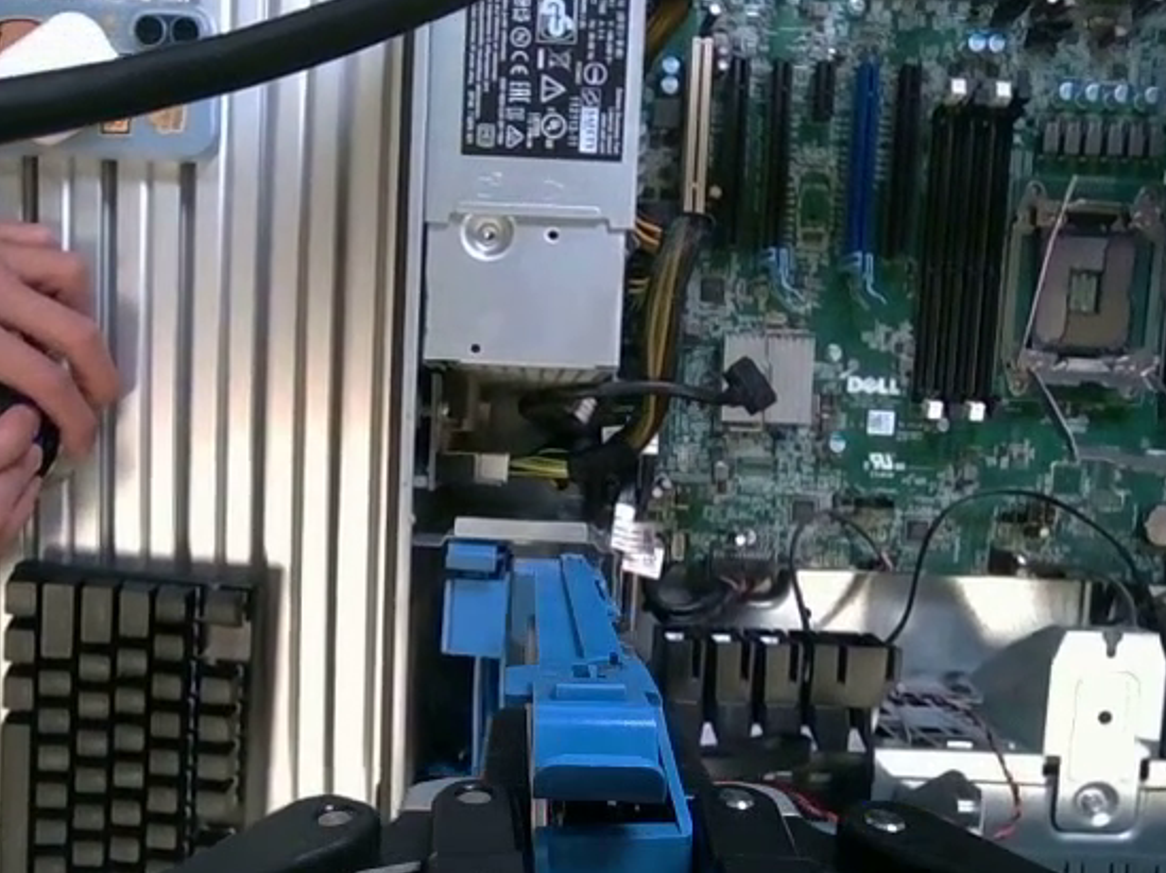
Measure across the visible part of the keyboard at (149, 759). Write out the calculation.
True size: about 12.1 cm
Endpoints: (2, 753), (242, 763)
Apparent size = sqrt((242 - 2)^2 + (763 - 753)^2) = 240 px
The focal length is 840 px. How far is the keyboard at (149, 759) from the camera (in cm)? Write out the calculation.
Depth = focal length * true size / apparent size = 840 * 12.1 / 240 = 42.4 cm
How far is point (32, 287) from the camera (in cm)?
40.1
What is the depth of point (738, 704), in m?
0.35
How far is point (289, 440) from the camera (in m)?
0.43
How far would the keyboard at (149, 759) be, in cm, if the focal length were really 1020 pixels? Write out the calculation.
Depth = focal length * true size / apparent size = 1020 * 12.1 / 240 = 51.4 cm
